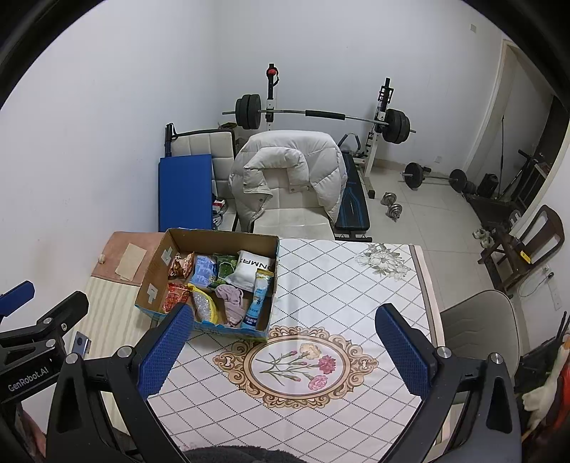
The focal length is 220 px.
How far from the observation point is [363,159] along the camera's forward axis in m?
2.043

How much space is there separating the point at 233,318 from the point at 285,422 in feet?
0.921

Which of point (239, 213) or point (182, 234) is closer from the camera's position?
point (182, 234)

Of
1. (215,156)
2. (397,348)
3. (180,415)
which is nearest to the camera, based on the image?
(397,348)

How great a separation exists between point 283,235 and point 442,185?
7.833ft

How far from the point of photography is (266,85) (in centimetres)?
161.5

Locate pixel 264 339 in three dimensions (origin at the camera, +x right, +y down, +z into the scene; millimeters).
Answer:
(-42, 218, 455)

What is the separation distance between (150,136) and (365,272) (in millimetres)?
1102

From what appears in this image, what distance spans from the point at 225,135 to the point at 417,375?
1162 mm

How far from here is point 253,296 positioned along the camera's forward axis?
1.661 ft

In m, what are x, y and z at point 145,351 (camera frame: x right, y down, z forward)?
(-0.055, 0.044, 0.067)

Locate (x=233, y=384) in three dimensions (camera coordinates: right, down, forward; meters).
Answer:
(-0.117, 0.332, 0.425)

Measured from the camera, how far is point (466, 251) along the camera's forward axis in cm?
153.4

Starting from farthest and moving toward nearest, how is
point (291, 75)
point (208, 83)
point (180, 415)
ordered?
1. point (291, 75)
2. point (208, 83)
3. point (180, 415)

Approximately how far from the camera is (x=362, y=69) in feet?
4.647

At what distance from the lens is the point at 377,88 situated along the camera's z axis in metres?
1.538

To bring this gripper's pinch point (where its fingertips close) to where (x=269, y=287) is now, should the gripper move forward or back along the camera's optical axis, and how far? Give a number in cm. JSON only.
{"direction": "forward", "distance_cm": 39.8}

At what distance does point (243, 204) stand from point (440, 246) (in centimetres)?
166.3

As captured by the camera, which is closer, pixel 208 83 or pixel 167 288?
pixel 167 288

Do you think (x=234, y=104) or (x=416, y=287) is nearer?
(x=416, y=287)

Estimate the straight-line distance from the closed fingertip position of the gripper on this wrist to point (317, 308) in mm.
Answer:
451

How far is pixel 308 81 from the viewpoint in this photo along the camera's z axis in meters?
1.571

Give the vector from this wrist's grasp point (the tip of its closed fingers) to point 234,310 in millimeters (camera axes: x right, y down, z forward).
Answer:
(-114, 126, 360)

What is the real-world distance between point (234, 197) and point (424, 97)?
2089mm

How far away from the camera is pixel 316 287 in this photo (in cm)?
58.7

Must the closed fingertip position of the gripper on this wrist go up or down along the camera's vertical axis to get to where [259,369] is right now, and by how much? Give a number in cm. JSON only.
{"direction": "down", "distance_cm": 26.3}

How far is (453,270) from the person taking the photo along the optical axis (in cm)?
142.1
